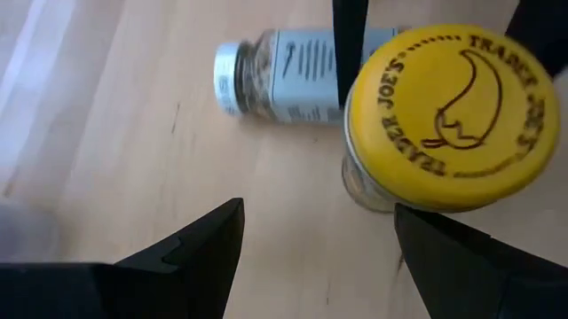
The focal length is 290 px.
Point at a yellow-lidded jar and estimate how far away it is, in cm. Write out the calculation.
Position in the image: (453, 110)
Endpoints: (451, 25), (451, 211)
Apparent size = 211 - 25 = 186 px
Real size ≈ 4.9 cm
Depth = focal length * real size / apparent size = 290 * 4.9 / 186 = 7.6 cm
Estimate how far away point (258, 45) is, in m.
0.161
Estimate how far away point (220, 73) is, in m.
0.161
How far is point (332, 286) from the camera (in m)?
0.173
